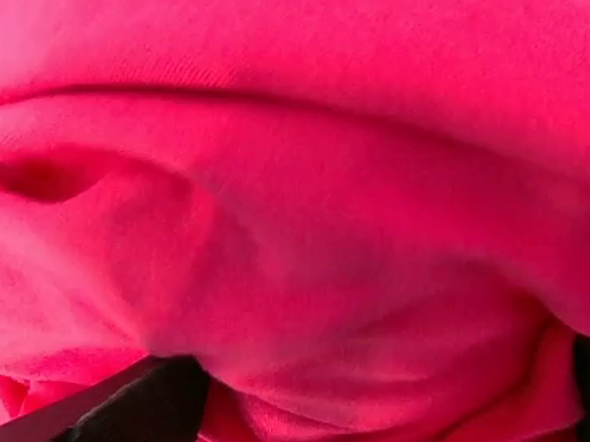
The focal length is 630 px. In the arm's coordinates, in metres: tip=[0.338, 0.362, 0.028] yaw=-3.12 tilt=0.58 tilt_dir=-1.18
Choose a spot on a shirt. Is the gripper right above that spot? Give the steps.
Shirt: at (383, 196)
Spot straight below the gripper: (382, 349)
Error right in the picture ~ 0.011 m
Error up in the picture ~ 0.047 m
Picture right, in the arm's axes = (cos(yaw), sin(yaw)) = (cos(-3.12), sin(-3.12)) = (-1.000, -0.022)
Picture up, in the arm's axes = (-sin(yaw), cos(yaw)) = (0.022, -1.000)
Move = error right * picture right + error up * picture up = 0.011 * (-1.000, -0.022) + 0.047 * (0.022, -1.000) = (-0.010, -0.047) m
Target = tip + move = (0.338, 0.362) + (-0.010, -0.047) = (0.328, 0.315) m
Length of the move = sqrt((-0.010)**2 + (-0.047)**2) = 0.048 m
Lined up (within 0.02 m)? 0.048 >= 0.02, so no
